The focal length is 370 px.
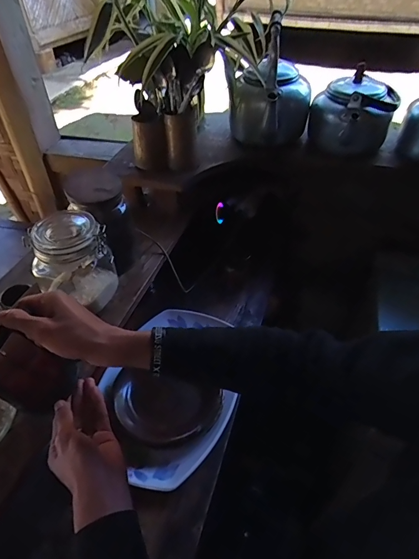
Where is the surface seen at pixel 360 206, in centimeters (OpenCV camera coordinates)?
(39.3, -18.8, 95.0)

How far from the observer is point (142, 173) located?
0.795m

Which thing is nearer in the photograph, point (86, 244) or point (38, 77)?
point (86, 244)

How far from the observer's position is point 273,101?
29.15 inches

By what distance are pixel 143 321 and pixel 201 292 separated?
143 millimetres

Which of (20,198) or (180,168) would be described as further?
(20,198)

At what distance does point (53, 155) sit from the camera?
1180mm

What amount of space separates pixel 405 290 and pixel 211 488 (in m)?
0.757

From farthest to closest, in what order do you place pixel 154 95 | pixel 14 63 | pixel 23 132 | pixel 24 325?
pixel 23 132 → pixel 14 63 → pixel 154 95 → pixel 24 325

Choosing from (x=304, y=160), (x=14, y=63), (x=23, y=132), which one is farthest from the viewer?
(x=23, y=132)

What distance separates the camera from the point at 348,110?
29.72 inches

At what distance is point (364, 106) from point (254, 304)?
47.9 centimetres

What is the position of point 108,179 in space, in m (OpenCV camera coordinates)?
(-0.177, -0.175, 0.638)

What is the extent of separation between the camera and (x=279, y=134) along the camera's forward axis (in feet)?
2.753

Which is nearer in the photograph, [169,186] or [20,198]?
[169,186]

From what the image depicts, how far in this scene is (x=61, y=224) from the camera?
0.617 meters

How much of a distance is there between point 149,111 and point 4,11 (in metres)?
0.617

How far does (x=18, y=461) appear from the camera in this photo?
1.490 ft

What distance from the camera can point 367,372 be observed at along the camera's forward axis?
347 mm

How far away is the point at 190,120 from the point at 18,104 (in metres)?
0.676

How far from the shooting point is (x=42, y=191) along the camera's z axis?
4.174ft

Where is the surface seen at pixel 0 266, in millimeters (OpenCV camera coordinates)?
(-642, -38, 1126)

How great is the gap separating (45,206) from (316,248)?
37.47 inches
